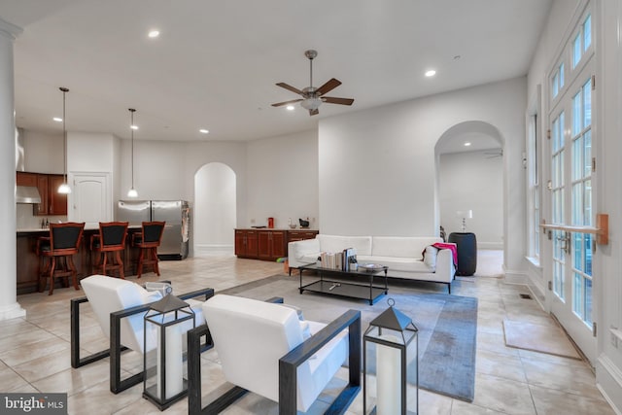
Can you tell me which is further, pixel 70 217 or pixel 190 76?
pixel 70 217

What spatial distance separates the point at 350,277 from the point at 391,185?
196cm

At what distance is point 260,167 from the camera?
8.60 metres

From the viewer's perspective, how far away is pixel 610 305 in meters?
1.80

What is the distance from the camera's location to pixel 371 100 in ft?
18.6

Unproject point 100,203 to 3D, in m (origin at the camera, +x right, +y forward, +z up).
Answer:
(-5.38, 7.61, 0.10)

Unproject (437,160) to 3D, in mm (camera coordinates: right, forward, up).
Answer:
(2550, 5980, 938)

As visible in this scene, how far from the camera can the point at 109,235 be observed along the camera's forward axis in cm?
511

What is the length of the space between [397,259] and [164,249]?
606 centimetres

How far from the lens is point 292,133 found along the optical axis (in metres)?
8.06

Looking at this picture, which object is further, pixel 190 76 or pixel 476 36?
pixel 190 76

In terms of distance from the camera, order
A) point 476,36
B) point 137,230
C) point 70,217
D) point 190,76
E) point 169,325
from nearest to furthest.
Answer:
point 169,325 → point 476,36 → point 190,76 → point 137,230 → point 70,217

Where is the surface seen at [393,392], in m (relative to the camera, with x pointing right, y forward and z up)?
(0.40, 1.43, -0.89)

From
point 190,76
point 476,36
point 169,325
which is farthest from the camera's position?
point 190,76

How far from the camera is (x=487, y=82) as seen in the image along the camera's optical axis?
4965mm

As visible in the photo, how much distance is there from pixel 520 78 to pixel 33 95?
27.2 feet

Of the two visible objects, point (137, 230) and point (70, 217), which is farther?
point (70, 217)

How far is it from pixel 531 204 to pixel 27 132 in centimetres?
1079

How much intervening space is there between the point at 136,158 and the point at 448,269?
27.3 ft

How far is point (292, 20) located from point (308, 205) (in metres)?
4.92

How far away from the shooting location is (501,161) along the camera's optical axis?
961 centimetres

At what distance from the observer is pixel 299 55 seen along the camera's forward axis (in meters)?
4.08

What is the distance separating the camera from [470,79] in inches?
191
